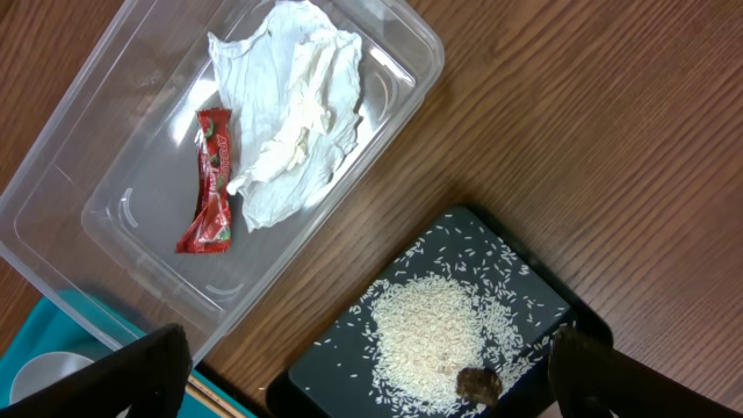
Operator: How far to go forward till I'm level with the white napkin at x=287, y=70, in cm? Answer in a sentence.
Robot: Along where the gripper points, the separation between its tips and the white napkin is 27.2 centimeters.
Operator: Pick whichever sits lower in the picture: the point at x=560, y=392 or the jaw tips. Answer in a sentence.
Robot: The point at x=560, y=392 is lower in the picture.
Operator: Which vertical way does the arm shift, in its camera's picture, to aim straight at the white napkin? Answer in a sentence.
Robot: In the gripper's camera frame, the direction toward the white napkin is up.
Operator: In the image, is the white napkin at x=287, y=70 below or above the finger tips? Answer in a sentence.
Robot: In the image, the white napkin at x=287, y=70 is above the finger tips.
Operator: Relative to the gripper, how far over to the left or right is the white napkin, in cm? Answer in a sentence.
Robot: For the fingers to line up with the white napkin, the hand should shift 7.2 centimeters left.
